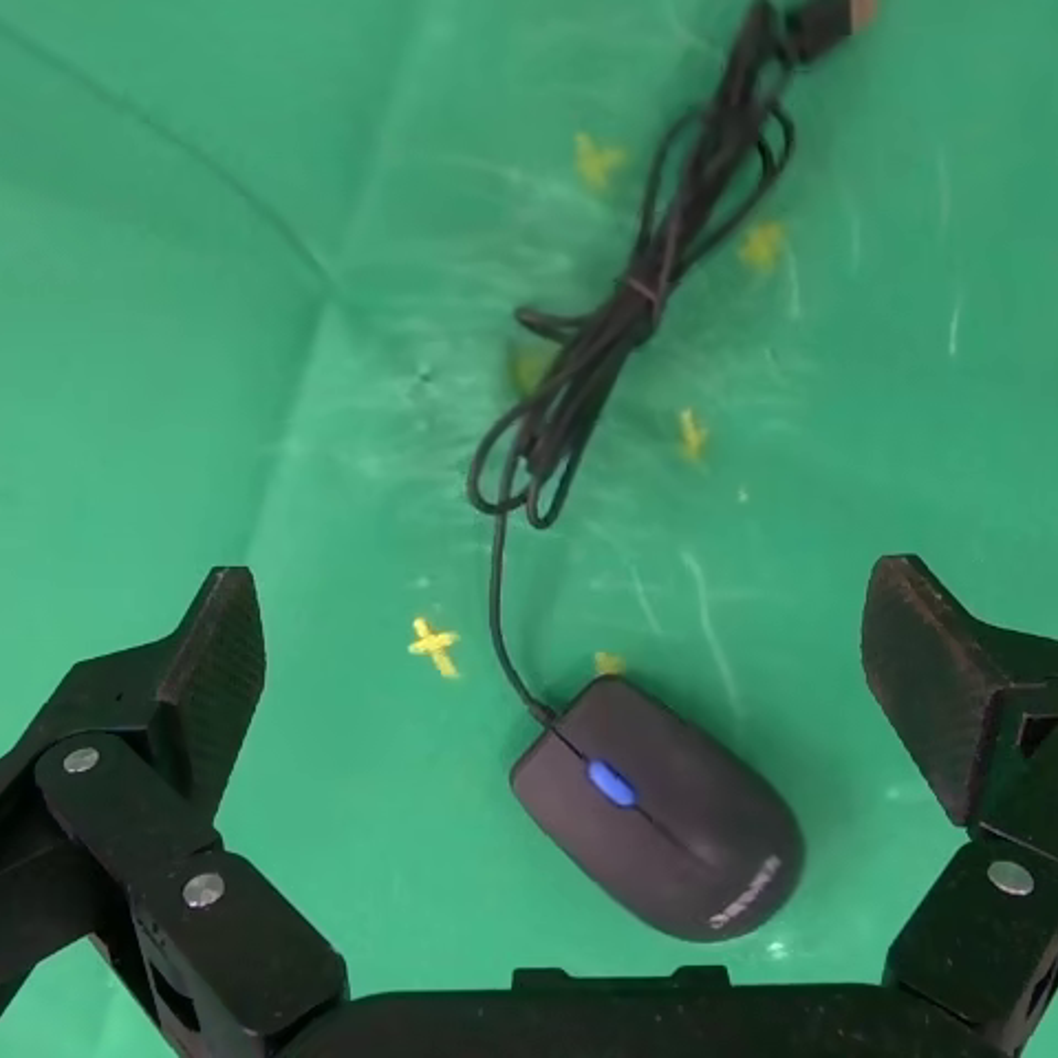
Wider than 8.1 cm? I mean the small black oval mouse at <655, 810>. No
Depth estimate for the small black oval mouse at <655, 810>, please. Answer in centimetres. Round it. 30 cm
